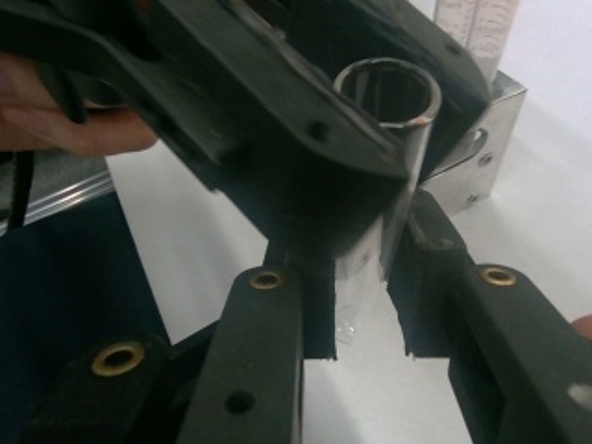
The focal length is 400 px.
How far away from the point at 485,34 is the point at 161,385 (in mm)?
169

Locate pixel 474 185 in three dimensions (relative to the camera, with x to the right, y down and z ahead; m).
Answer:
(0.096, -0.019, 0.208)

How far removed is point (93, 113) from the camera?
13.7cm

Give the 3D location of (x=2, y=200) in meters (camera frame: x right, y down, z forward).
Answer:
(-0.845, -0.062, 1.236)

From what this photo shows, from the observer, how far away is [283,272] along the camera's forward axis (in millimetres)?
77

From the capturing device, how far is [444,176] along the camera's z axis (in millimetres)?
188

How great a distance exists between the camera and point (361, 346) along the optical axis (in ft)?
0.615

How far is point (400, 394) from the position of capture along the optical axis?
17.1 centimetres

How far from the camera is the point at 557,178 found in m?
0.225

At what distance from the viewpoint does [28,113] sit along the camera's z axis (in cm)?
13.2

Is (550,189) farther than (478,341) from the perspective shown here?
Yes

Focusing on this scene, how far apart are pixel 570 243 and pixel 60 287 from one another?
1.016 feet

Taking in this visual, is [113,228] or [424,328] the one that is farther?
[113,228]

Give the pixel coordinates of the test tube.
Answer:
(415, 143)

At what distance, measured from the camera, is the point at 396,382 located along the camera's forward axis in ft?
0.573

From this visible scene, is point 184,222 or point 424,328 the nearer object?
point 424,328

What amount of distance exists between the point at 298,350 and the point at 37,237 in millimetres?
314

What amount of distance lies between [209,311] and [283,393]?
0.170 meters
